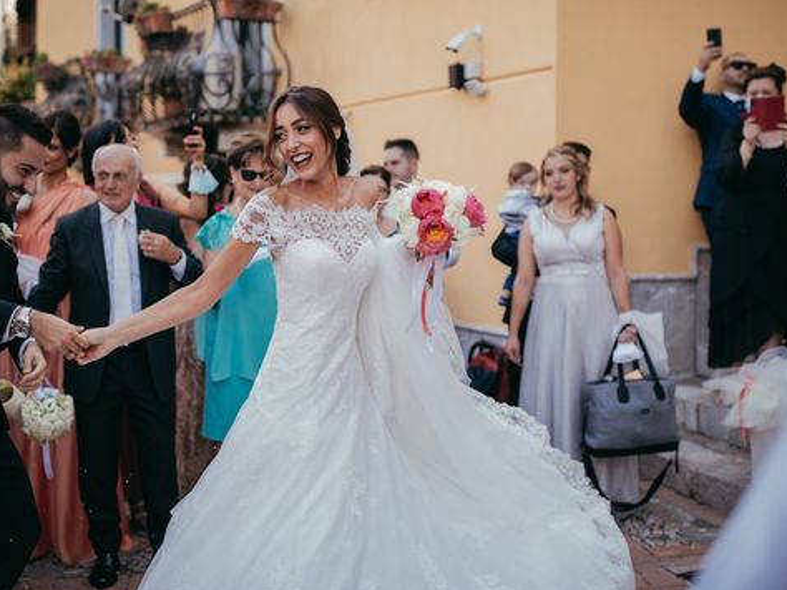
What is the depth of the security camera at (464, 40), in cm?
753.5
